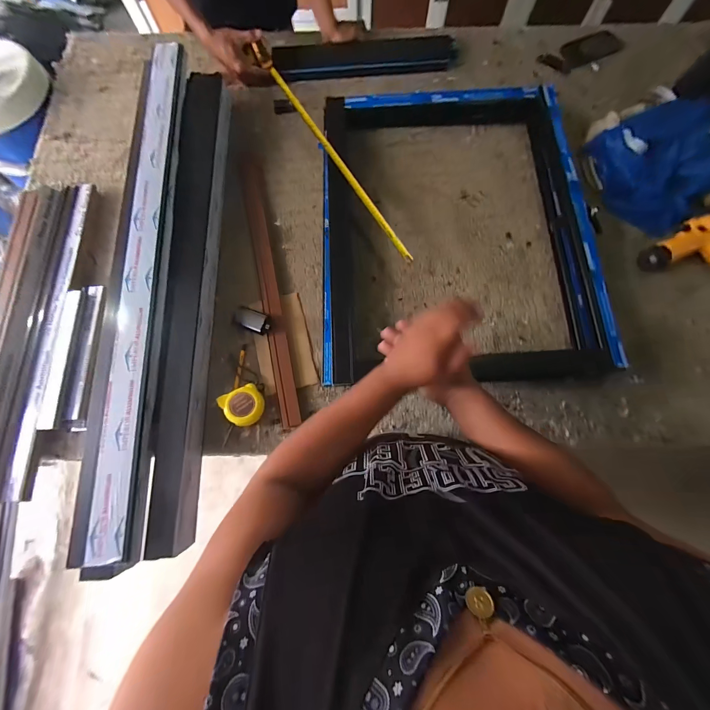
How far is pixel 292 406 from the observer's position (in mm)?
625

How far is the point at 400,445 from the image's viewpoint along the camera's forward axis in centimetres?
41.2

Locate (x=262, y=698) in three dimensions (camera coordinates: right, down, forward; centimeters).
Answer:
(-4.6, 17.2, 15.3)

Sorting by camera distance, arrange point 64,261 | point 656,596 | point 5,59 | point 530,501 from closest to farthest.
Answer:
point 656,596 < point 530,501 < point 64,261 < point 5,59

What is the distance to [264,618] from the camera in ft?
0.60

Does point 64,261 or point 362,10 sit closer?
point 64,261

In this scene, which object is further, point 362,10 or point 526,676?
point 362,10

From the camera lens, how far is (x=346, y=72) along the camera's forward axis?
2.877 ft

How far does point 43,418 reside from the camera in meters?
0.59

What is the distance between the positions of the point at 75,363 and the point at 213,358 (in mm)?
267

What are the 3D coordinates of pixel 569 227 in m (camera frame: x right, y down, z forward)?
(0.477, -0.284, 0.676)

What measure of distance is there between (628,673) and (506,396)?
0.54 metres

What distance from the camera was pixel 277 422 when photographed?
0.64m

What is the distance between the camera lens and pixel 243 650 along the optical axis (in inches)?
6.73

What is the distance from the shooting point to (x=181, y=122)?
0.72 metres

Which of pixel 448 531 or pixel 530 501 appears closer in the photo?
pixel 448 531

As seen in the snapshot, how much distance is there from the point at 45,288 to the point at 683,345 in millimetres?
1456

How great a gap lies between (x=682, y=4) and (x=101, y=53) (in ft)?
7.67

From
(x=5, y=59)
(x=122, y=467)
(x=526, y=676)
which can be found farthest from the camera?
(x=5, y=59)

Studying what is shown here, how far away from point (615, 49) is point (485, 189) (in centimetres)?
64.9

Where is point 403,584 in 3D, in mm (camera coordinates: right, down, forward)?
(31, 147, 195)

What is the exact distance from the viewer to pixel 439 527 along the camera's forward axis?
0.24 metres

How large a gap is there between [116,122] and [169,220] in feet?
1.49
